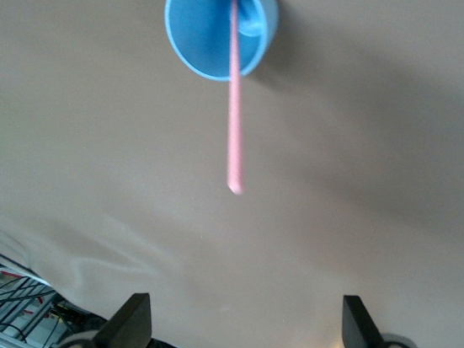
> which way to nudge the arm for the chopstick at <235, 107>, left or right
Left.
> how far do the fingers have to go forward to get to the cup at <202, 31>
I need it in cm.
About 15.7 cm.
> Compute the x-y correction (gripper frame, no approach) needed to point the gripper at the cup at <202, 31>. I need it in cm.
5.1 cm left, 18.2 cm up.
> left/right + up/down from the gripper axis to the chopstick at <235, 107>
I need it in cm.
1.5 cm left, 10.7 cm up.
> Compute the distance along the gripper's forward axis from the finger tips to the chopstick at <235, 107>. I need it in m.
About 0.094 m.
